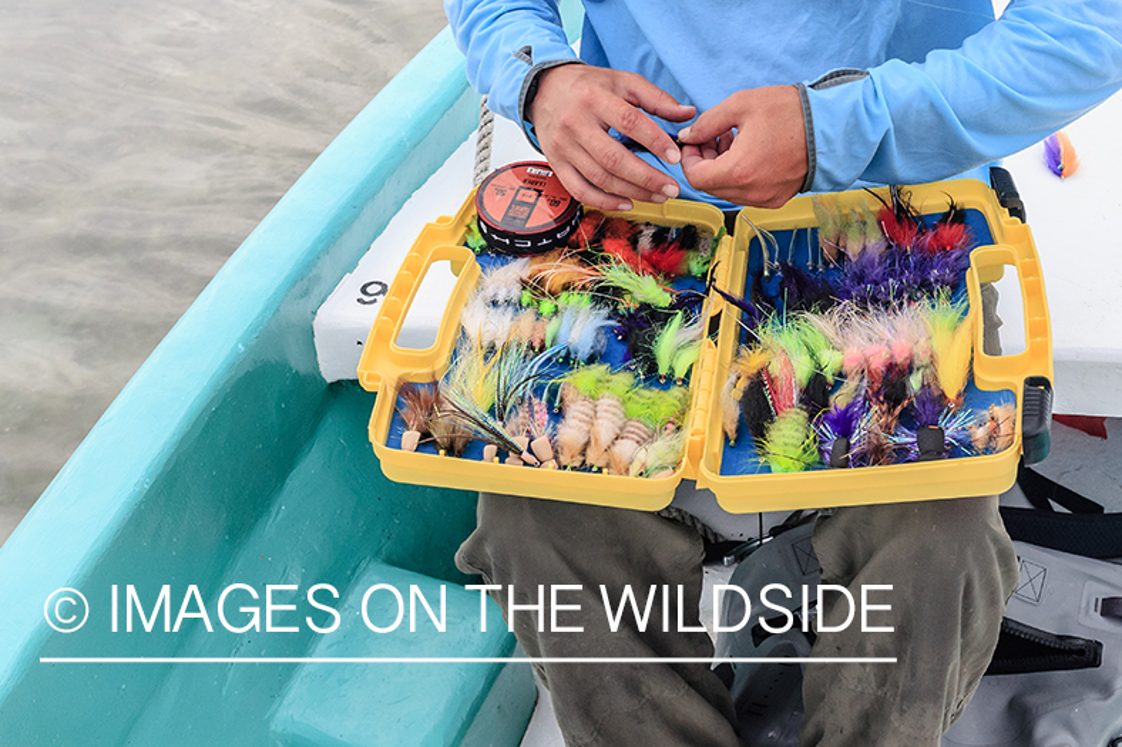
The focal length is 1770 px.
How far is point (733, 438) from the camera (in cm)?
105.1
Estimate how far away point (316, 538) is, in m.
1.291
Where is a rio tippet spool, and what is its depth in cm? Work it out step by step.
Position in the image: (526, 209)
Opposite edges: (476, 202), (581, 216)
Size in the image = √((581 - 476)² + (216 - 202)²) = 106 px
True size ≈ 7.0 cm
Depth = focal length · true size / size in the image = 1770 · 7.0 / 106 = 116.9 cm
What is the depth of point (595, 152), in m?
1.134
